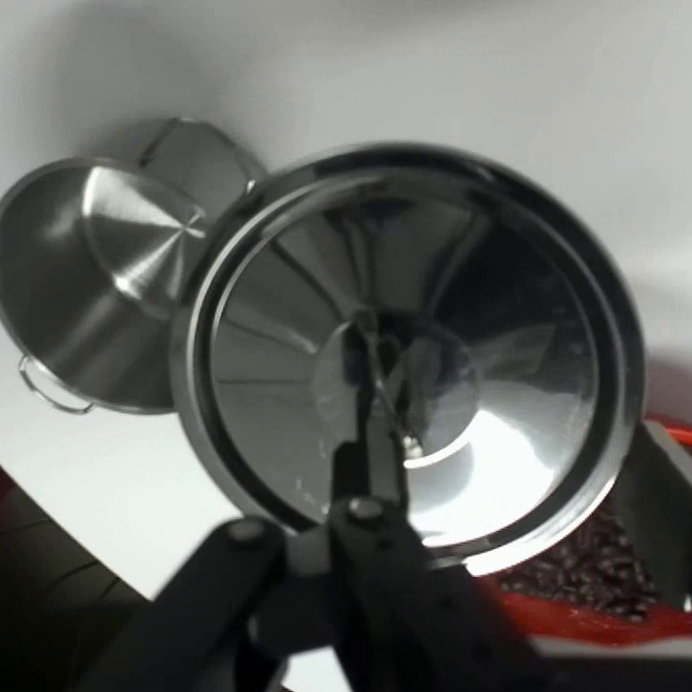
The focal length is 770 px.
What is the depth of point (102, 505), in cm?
41.5
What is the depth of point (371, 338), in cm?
15.7
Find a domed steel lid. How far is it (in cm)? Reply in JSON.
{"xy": [396, 238], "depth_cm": 15.0}
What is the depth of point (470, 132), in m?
0.28
